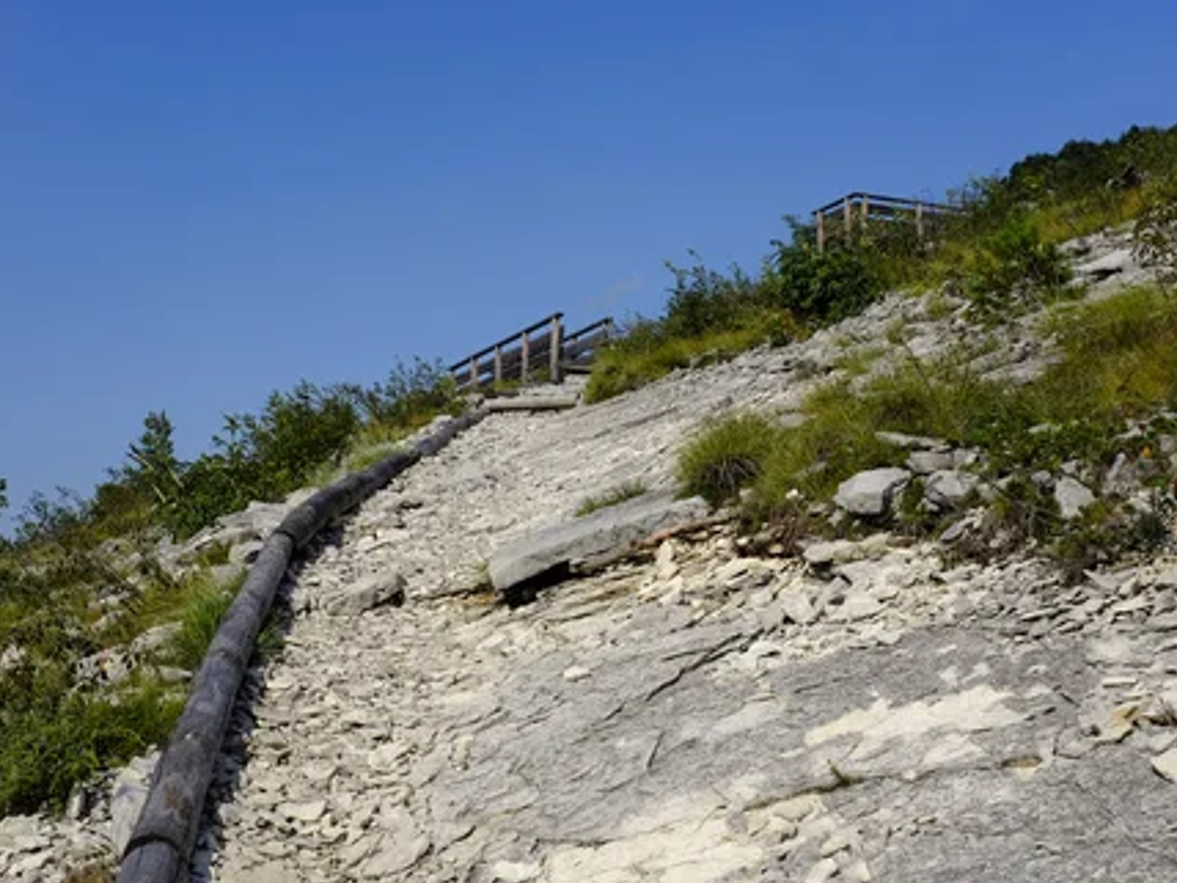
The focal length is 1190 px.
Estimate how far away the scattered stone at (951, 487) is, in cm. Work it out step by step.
Edges: (924, 485), (977, 485)
True size ≈ 30.8 cm
Apparent size = 977 - 924 = 53 px
Depth = focal length × true size / apparent size = 1190 × 30.8 / 53 = 691.5 cm
